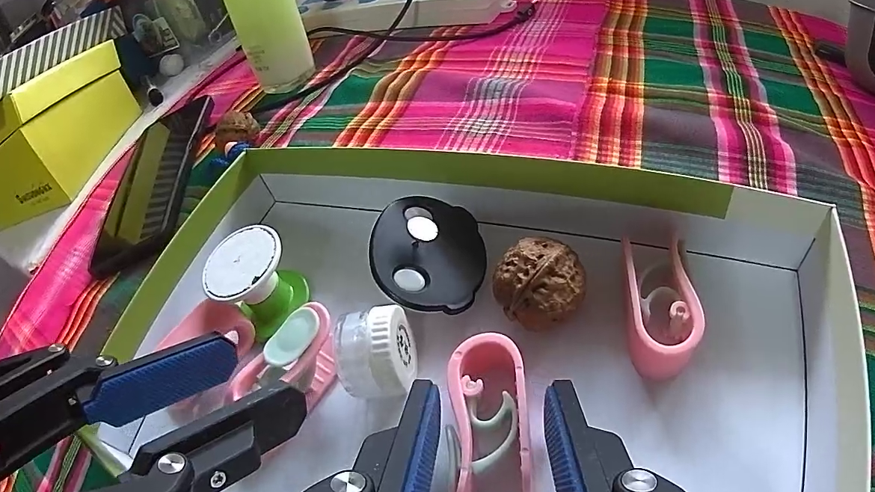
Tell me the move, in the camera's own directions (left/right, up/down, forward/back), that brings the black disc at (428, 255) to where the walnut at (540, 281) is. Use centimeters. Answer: 3.5 to the right, then 0.9 down, then 2.1 back
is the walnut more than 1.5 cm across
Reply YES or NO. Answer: YES
